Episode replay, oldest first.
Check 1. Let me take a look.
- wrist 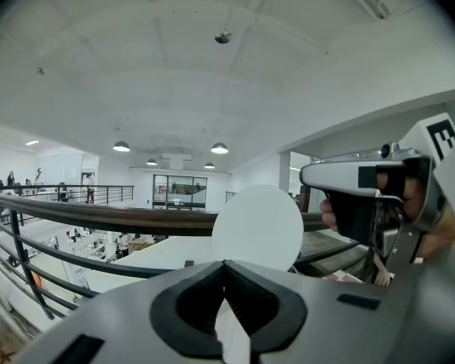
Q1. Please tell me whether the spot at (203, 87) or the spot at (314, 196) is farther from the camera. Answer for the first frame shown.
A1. the spot at (314, 196)

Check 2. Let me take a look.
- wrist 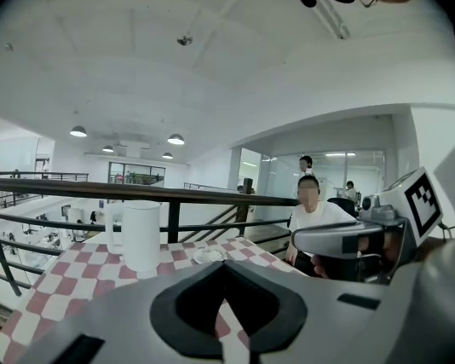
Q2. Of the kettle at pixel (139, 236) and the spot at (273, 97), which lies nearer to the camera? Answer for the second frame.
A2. the kettle at pixel (139, 236)

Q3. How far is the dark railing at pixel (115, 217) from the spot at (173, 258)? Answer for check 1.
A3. roughly 179 cm

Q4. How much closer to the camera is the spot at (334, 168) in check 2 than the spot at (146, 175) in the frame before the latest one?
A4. 268 cm

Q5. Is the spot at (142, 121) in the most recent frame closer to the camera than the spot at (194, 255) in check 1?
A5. no

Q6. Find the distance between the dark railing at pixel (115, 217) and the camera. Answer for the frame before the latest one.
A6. roughly 30 cm

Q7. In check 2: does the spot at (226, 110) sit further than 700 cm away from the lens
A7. no

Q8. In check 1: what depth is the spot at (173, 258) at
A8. roughly 167 cm

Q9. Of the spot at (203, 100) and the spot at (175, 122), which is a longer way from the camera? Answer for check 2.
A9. the spot at (175, 122)

